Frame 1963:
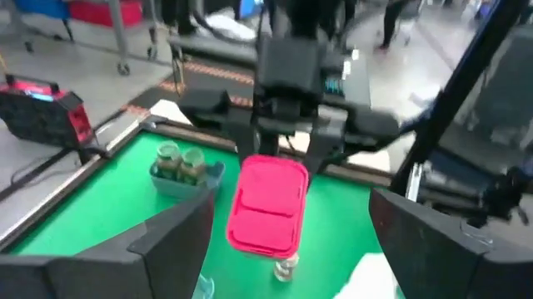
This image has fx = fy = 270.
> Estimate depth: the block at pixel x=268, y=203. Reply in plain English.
That's 17.9 centimetres.
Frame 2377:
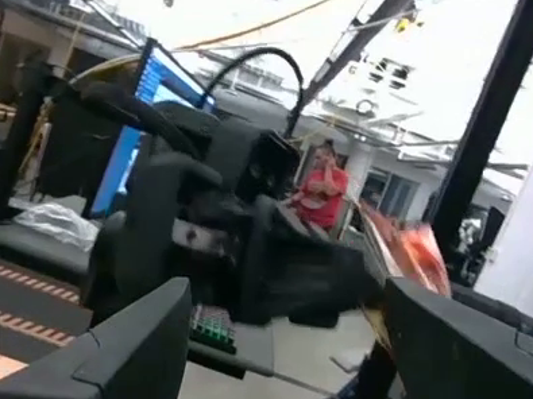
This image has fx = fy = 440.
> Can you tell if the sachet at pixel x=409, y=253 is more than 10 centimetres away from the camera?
yes
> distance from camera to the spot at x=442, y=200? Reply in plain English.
Depth: 59.5 centimetres.
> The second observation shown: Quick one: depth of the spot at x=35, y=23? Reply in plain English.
I'd say 477.0 centimetres.
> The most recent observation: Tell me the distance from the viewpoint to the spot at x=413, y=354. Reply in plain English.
Maybe 9.1 centimetres.
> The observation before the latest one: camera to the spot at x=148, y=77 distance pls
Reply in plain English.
It's 289.1 centimetres away.
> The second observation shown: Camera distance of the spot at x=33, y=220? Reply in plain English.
106.6 centimetres or so.
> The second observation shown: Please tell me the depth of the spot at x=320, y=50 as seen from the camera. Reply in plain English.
Maybe 433.8 centimetres.
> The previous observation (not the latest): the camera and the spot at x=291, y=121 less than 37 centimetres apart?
yes
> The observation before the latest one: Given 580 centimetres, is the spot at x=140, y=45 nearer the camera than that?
yes
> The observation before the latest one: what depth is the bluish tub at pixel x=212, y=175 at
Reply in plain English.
I'd estimate 64.4 centimetres.
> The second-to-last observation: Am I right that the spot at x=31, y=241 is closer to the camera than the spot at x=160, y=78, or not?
yes
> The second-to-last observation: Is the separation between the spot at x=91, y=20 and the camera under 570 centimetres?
yes
